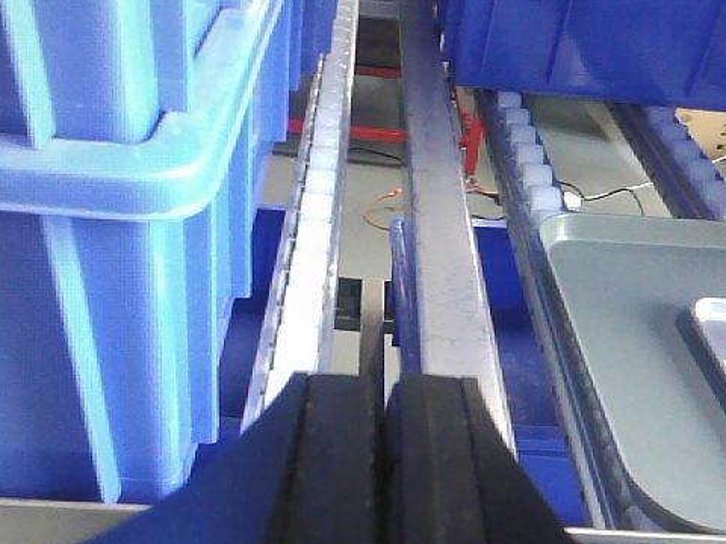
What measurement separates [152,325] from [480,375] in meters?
0.19

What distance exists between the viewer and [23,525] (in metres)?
0.29

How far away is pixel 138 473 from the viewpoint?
0.954 feet

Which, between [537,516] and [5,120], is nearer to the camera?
[537,516]

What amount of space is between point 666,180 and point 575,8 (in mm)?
174

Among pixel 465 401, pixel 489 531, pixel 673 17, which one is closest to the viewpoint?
pixel 489 531

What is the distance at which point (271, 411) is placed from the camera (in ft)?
0.33

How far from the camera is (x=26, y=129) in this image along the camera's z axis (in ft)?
0.65

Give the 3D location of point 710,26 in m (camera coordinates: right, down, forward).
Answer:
(0.299, -0.212, 0.637)

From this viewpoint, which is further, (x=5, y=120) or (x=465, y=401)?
(x=5, y=120)

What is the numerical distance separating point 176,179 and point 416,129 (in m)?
0.43

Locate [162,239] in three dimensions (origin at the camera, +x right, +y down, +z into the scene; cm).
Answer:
(-6.2, -1.0, 22.9)

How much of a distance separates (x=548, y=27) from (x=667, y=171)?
0.549 ft

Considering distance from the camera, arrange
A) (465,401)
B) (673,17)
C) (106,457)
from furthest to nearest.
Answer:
(673,17) > (106,457) > (465,401)

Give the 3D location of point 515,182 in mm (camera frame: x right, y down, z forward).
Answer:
(117, -69, 567)

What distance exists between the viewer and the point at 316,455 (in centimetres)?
9.2

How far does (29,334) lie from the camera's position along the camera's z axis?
241 millimetres

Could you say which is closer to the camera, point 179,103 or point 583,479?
point 179,103

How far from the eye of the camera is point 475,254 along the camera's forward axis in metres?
0.47

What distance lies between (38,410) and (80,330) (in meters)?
0.04

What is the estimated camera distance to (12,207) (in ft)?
0.66

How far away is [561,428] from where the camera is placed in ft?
1.28

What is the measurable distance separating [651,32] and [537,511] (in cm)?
64.7
